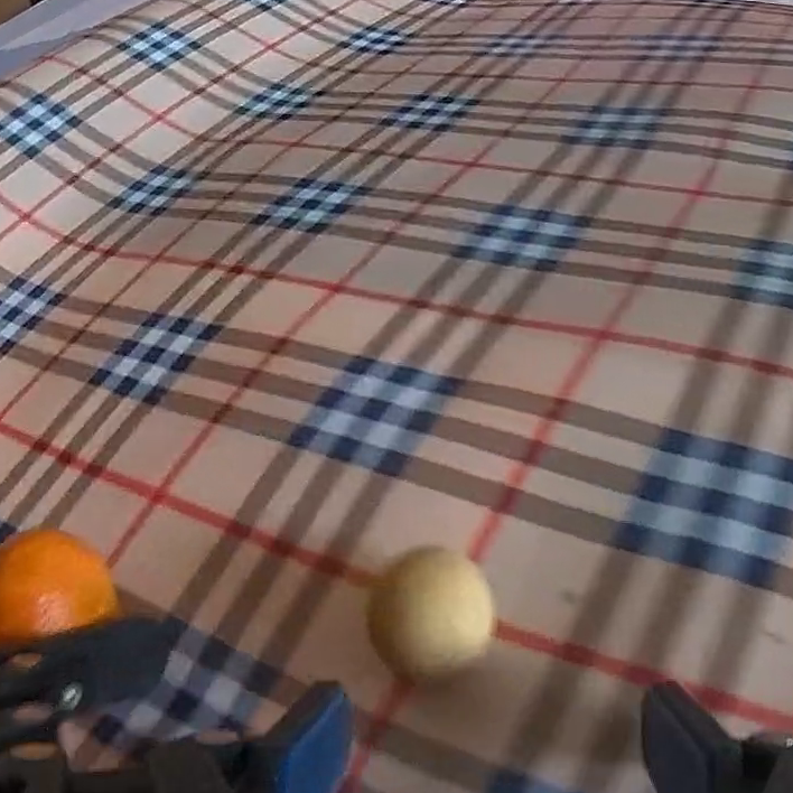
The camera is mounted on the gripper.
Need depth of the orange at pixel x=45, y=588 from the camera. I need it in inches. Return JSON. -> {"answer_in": 6.8}
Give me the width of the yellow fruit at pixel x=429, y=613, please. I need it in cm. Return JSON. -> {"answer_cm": 2.8}
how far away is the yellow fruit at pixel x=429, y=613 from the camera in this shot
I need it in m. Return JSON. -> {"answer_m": 0.172}
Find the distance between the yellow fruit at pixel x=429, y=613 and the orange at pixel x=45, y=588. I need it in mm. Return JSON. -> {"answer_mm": 90}
